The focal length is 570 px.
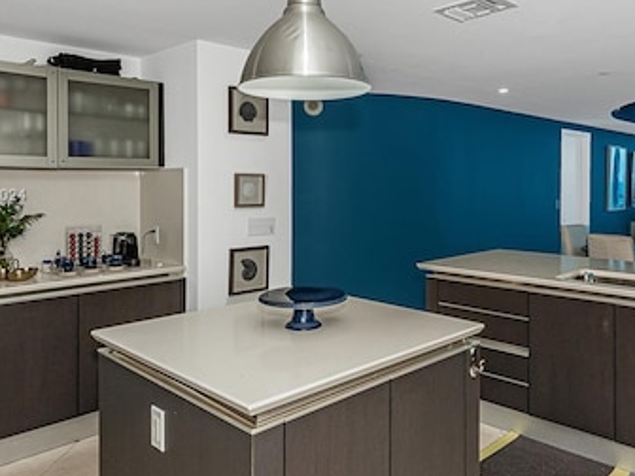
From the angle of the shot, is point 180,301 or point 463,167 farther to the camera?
point 463,167

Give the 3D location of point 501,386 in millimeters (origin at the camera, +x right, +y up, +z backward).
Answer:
(1070, -846, -3248)

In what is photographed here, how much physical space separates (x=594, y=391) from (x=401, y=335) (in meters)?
1.44

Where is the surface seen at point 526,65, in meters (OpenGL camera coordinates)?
(1.50, 1.24, -3.87)

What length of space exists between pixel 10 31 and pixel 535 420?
366 centimetres

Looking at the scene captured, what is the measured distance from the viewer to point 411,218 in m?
5.35

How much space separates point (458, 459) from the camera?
2.07 metres

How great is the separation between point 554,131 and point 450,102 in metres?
2.33

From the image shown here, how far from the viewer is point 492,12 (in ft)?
8.85

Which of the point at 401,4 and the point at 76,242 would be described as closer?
the point at 401,4

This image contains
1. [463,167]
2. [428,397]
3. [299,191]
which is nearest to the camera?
[428,397]

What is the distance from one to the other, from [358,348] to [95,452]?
2.16 m

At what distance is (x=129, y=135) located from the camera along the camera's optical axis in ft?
12.2

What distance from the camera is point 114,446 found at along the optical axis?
2067 millimetres

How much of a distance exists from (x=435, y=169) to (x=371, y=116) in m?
0.97

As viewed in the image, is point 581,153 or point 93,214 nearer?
point 93,214

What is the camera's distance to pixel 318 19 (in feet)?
6.03

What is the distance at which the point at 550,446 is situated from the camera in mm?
3087

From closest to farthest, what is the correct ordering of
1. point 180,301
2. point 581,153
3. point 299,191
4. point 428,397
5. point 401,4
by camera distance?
point 428,397 < point 401,4 < point 180,301 < point 299,191 < point 581,153

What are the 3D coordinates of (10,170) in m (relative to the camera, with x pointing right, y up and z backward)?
(-1.79, 0.41, -3.63)

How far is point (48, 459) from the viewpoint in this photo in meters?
3.31

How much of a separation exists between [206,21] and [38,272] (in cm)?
180

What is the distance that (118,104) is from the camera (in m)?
3.70
